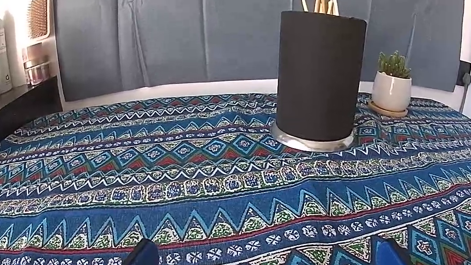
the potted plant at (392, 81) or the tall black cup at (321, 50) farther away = The potted plant
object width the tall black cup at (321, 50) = 99 millimetres
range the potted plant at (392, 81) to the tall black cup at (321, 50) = 243 millimetres
